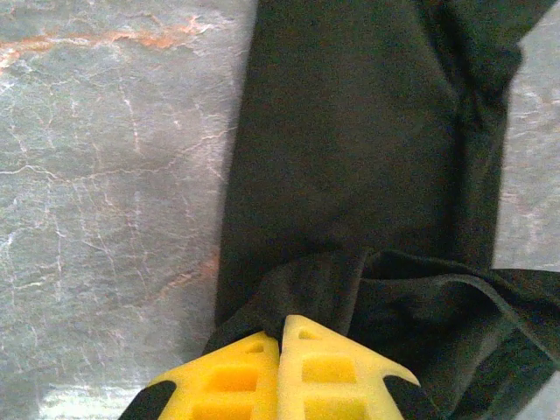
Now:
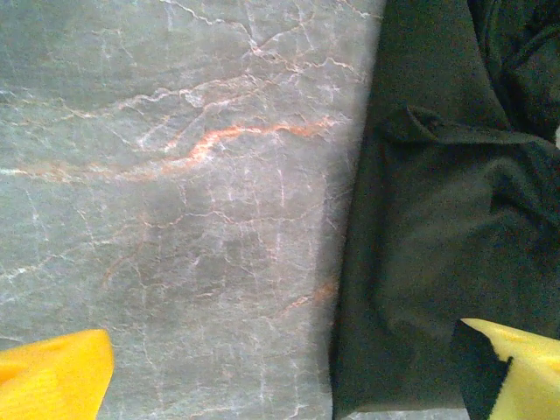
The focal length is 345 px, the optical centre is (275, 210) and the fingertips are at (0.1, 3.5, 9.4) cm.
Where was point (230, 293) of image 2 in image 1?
[72, 279]
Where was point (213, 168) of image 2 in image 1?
[15, 101]
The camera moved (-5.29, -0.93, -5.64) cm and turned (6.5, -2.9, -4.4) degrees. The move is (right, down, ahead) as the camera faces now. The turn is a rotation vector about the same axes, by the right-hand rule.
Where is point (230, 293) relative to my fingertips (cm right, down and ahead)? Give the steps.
In image 1: (72, 279)
Lens distortion: small
Without the rotation = (72, 279) rotated by (-6.5, 2.9, 4.4) degrees = (84, 303)
Parallax in x = 84 - 230 = -146 px
Pixels from centre = 84 - 275 = -191 px
Depth = (focal length * move right - pixels from centre * move ahead) / parallax = (345 * (-5.29) - (-191) * (-5.64)) / (-146) = (-1825.05 - 1077.24) / (-146) = -2902.29 / (-146) = 19.9 cm
Right of the camera = (x - centre x) * depth / focal length = (230 - 275) * 19.9 / 345 = -2.6 cm
Down from the camera = (y - centre y) * depth / focal length = (293 - 210) * 19.9 / 345 = 4.8 cm
From the fingertips = (right, down, depth) - fingertips = (-2.6, 4.8, 19.9) - (0.1, 3.5, 9.4) = (-2.7, 1.3, 10.5) cm
Between the fingers? no
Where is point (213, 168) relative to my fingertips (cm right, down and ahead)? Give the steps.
In image 1: (15, 101)
Lens distortion: small
Without the rotation = (15, 101) rotated by (-6.5, 2.9, 4.4) degrees = (56, 128)
Parallax in x = 56 - 213 = -157 px
Pixels from centre = 56 - 275 = -219 px
Depth = (focal length * move right - pixels from centre * move ahead) / parallax = (345 * (-5.29) - (-219) * (-5.64)) / (-157) = (-1825.05 - 1235.16) / (-157) = -3060.21 / (-157) = 19.5 cm
Right of the camera = (x - centre x) * depth / focal length = (213 - 275) * 19.5 / 345 = -3.5 cm
Down from the camera = (y - centre y) * depth / focal length = (168 - 210) * 19.5 / 345 = -2.4 cm
From the fingertips = (right, down, depth) - fingertips = (-3.5, -2.4, 19.5) - (0.1, 3.5, 9.4) = (-3.6, -5.9, 10.1) cm
Between the fingers? no
